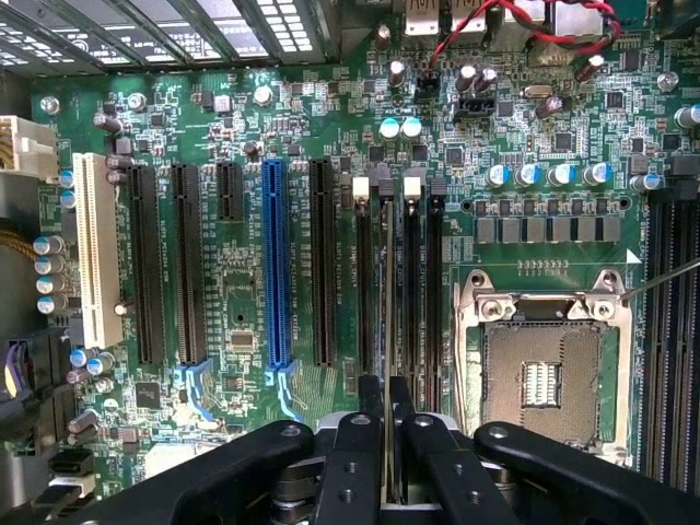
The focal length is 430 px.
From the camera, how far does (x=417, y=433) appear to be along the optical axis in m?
0.106

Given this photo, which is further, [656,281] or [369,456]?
[656,281]

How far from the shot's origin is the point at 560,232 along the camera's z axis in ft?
0.590

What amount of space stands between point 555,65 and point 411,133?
0.222ft

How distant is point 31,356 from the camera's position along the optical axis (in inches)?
7.13

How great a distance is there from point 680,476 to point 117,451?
26.0 cm

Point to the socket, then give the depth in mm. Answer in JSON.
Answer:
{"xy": [544, 373], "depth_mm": 189}

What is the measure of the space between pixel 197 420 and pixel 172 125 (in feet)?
0.454

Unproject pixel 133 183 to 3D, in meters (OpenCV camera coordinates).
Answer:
(-0.094, -0.037, 0.186)

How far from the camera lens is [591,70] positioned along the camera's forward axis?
0.560ft

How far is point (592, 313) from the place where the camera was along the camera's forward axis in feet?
0.597

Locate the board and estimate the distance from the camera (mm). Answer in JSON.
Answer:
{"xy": [242, 275], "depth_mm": 198}

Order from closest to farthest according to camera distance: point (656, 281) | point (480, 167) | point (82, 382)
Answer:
1. point (656, 281)
2. point (480, 167)
3. point (82, 382)

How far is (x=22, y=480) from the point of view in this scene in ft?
0.660

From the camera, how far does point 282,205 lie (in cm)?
18.6

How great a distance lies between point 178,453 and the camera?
0.662 feet

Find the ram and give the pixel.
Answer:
(388, 296)

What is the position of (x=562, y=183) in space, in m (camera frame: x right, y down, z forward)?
(0.088, -0.035, 0.177)

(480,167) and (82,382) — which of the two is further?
(82,382)

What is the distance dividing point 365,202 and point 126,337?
13.0cm
